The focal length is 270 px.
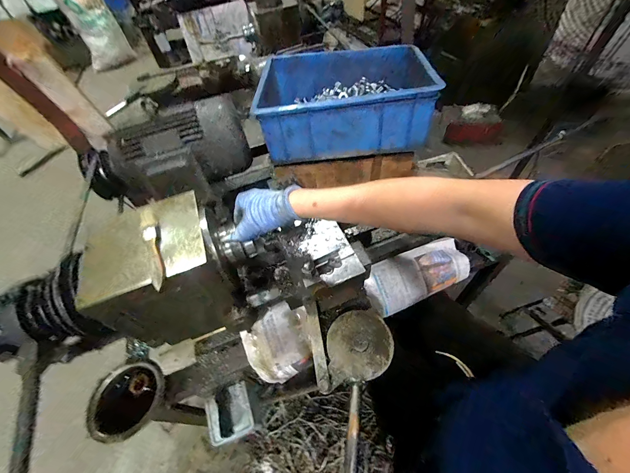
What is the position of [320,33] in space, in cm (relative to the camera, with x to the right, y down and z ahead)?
(2.3, -86.6, 117.1)

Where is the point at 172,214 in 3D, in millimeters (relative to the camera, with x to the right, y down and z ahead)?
(-221, -33, 427)

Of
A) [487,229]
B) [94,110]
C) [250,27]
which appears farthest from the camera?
[250,27]

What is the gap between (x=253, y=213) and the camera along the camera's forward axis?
0.376 metres

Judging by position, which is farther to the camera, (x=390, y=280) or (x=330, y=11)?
(x=330, y=11)

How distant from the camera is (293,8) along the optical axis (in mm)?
1104

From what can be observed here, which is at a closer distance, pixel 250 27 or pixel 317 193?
pixel 317 193

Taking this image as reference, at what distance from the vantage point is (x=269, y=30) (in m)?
1.120

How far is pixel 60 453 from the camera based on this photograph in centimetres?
105.8

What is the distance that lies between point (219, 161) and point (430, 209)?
0.546 metres

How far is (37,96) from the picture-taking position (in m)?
0.672

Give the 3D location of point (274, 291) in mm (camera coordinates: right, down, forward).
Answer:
(-79, 107, 536)

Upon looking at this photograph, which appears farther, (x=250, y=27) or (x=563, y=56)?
(x=563, y=56)

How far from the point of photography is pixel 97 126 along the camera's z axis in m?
0.772

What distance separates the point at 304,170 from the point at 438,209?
45.6cm

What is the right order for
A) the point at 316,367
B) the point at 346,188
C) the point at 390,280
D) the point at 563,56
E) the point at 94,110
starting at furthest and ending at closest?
the point at 563,56
the point at 94,110
the point at 390,280
the point at 316,367
the point at 346,188

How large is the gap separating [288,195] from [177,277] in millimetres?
192

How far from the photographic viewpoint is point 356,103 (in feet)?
1.840

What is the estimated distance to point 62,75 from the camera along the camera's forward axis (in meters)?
0.658

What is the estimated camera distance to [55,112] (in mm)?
712

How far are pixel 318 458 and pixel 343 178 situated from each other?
0.956 m

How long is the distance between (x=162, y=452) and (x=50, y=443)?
16.30 inches

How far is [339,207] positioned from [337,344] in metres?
0.214
